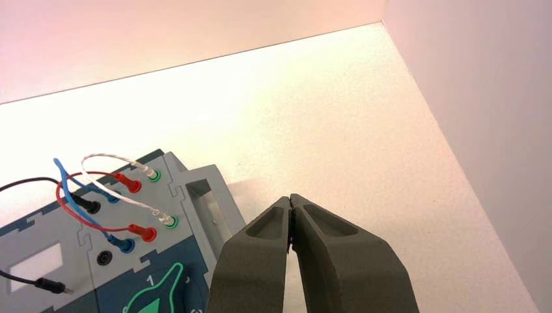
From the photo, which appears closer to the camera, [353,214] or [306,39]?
[353,214]

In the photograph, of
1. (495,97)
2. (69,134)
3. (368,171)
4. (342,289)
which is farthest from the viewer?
(69,134)

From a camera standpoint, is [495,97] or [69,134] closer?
[495,97]

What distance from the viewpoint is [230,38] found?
45.5cm

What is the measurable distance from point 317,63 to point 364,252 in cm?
41.7

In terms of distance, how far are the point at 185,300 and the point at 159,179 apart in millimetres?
121

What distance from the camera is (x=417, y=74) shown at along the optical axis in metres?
0.413

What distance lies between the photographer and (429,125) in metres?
0.378

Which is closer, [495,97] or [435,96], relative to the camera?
[495,97]

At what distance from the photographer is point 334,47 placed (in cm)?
46.3

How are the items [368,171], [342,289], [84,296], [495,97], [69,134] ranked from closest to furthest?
1. [342,289]
2. [84,296]
3. [495,97]
4. [368,171]
5. [69,134]

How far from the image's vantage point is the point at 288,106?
1.372 ft

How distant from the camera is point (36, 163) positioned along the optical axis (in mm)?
421

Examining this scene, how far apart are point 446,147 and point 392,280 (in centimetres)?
35.7

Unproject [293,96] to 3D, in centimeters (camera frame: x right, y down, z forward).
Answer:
(3.3, -9.5, 42.6)

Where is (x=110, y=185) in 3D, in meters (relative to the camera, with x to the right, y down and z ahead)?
(-0.172, 0.029, 0.292)

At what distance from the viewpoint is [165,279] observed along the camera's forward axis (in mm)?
225

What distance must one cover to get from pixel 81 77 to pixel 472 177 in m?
0.608

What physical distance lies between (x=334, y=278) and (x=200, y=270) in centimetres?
19.8

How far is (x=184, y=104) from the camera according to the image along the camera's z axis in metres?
0.442

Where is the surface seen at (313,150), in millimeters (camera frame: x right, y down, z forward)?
(57, -11, 380)

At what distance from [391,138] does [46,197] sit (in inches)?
19.39

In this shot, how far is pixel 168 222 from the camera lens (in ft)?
0.842
